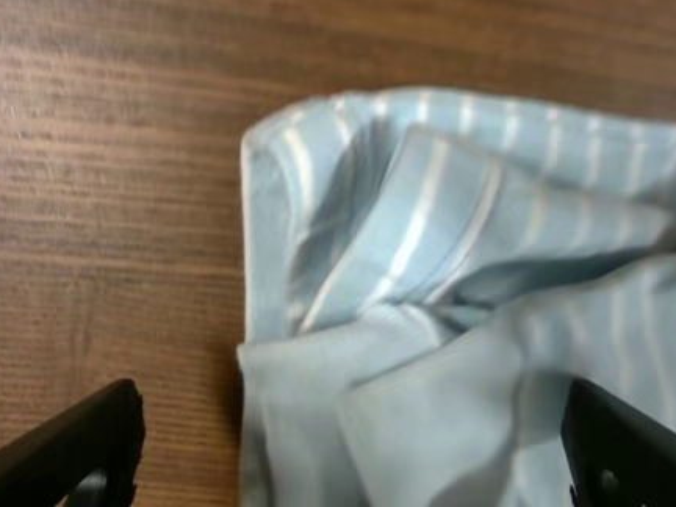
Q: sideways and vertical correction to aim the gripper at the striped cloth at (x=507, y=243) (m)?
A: 0.034 metres right / 0.019 metres up
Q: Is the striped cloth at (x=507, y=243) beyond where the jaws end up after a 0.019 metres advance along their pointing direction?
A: Yes
